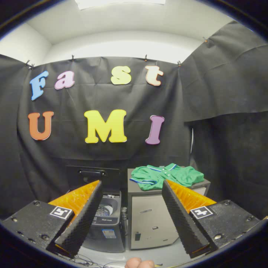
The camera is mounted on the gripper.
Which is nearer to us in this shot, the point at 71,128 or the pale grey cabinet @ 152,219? pale grey cabinet @ 152,219
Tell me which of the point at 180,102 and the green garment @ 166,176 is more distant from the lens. point at 180,102
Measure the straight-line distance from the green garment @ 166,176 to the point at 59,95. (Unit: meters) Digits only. 1.207
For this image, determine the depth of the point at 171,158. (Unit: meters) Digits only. 1.072
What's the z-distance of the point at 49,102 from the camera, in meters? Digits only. 0.950
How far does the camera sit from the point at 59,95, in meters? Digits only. 0.963
